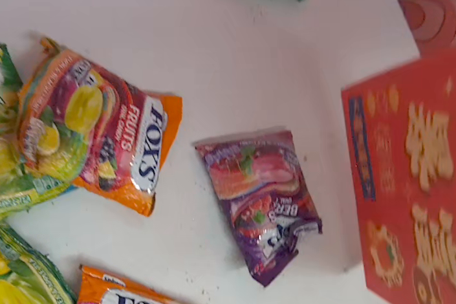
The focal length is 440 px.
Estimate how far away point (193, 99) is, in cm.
50.0
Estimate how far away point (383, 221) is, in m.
0.424
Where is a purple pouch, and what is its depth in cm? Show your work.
Position in the image: (259, 204)
Edges: (240, 134), (293, 259)
Size in pixels = √((293 - 240)² + (259 - 134)²) = 136 px
Physical size ≈ 14.0 cm
Depth = focal length × physical size / size in pixels = 440 × 14.0 / 136 = 45.3 cm
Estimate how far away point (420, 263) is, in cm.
38.4
